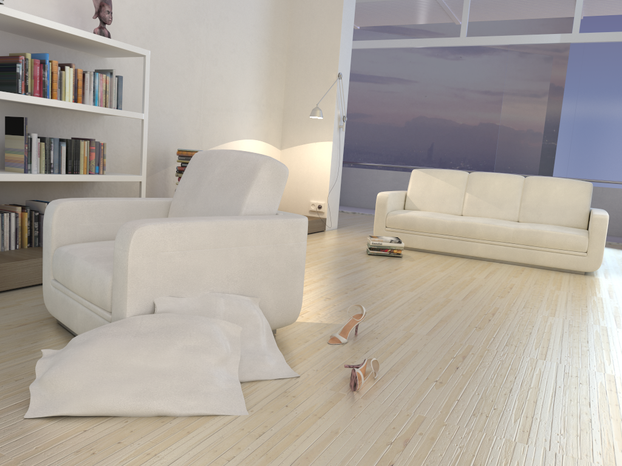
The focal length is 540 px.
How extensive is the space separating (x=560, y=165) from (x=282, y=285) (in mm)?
6597

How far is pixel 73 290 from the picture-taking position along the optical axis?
2.25 meters

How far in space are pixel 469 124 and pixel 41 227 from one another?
12088 millimetres

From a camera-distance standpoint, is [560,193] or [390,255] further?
[560,193]

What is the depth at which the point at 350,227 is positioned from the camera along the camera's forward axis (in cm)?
722

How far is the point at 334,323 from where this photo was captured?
2821 mm

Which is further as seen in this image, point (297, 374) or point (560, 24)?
point (560, 24)

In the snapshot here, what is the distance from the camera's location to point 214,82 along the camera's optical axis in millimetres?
5447

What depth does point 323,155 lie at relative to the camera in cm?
652

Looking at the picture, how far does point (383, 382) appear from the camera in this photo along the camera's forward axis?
82.6 inches

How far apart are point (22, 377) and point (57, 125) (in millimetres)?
2517

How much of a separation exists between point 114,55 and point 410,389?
3361mm

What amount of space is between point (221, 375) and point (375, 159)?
11.8 m

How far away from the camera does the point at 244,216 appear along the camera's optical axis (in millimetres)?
2271

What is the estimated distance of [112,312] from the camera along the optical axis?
1.98m

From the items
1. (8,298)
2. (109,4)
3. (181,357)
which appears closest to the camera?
(181,357)

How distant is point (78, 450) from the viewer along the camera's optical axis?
1476 mm

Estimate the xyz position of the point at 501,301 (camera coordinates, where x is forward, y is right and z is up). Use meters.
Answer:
(3.61, 1.28, -0.46)

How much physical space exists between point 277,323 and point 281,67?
189 inches

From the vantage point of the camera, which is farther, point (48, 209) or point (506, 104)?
point (506, 104)

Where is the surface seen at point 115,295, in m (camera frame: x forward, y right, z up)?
(1.96, -0.71, -0.23)

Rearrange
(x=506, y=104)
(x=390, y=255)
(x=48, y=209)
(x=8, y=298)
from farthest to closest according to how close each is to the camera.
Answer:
1. (x=506, y=104)
2. (x=390, y=255)
3. (x=8, y=298)
4. (x=48, y=209)

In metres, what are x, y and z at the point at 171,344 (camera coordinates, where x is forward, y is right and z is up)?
(1.80, -0.47, -0.37)
